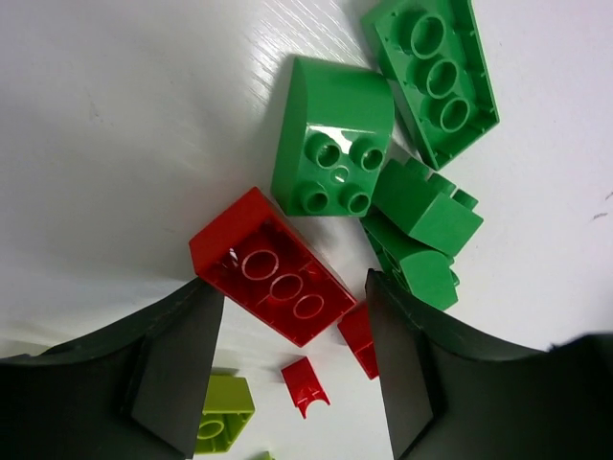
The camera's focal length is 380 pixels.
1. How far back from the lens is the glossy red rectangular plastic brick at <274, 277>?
Approximately 13.2 centimetres.
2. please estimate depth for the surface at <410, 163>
The surface at <410, 163> sits about 14.9 centimetres away.
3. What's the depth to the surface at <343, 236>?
The depth is 16.5 centimetres.
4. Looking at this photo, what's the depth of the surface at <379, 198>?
Looks like 15.1 centimetres.
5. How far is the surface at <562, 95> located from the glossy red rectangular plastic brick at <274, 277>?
I'd say 15.5 centimetres.
